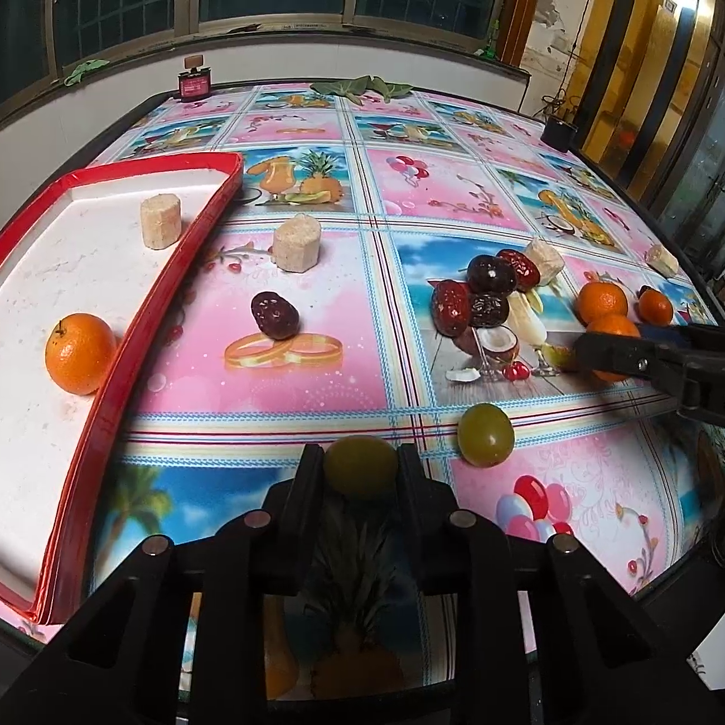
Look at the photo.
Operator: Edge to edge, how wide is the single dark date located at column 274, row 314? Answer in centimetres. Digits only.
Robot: 1.8
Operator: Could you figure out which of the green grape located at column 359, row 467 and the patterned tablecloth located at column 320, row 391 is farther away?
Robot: patterned tablecloth
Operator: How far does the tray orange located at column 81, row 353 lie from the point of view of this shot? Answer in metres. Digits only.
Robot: 0.108
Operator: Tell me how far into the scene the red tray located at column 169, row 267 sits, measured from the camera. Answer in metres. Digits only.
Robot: 0.139
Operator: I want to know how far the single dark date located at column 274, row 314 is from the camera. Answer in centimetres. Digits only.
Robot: 14.7
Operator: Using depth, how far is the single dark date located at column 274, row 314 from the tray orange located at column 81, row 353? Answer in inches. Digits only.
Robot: 3.5
